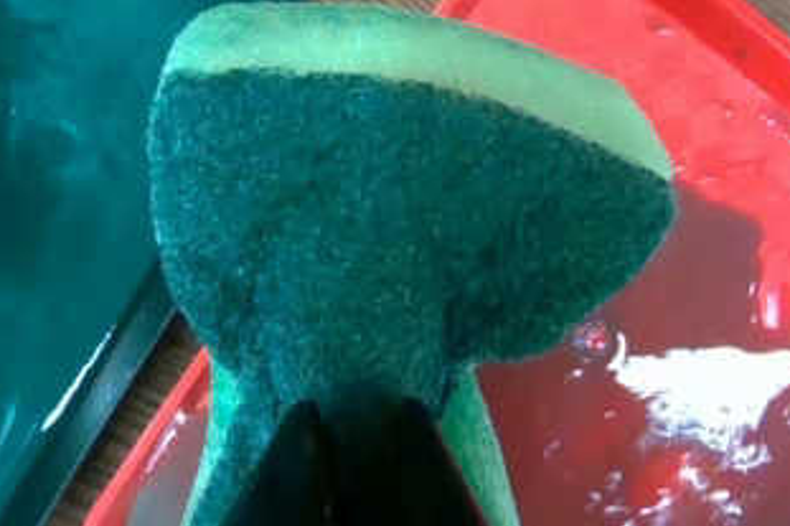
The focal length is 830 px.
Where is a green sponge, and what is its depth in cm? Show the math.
Location: (415, 202)
Endpoints: (176, 299), (613, 289)
Span in pixels = √((613 - 176)² + (299 - 289)²) = 437 px
Real span ≈ 5.4 cm
Depth = focal length × real span / span in pixels = 830 × 5.4 / 437 = 10.3 cm
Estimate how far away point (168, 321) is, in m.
0.272
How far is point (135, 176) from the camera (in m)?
0.261
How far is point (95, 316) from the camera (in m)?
0.268
